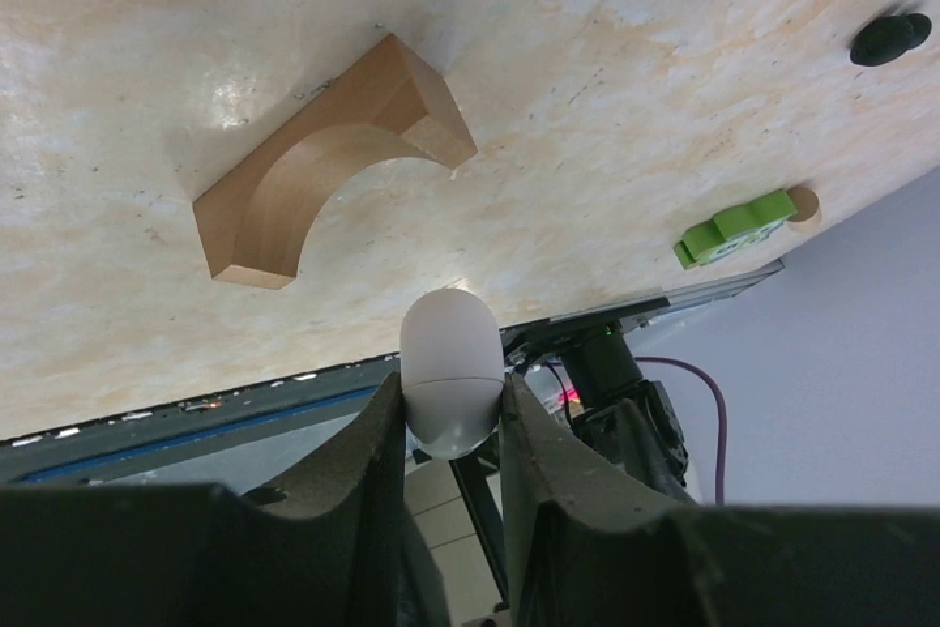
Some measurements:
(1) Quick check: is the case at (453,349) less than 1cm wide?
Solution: no
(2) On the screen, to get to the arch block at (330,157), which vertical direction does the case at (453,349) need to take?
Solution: up
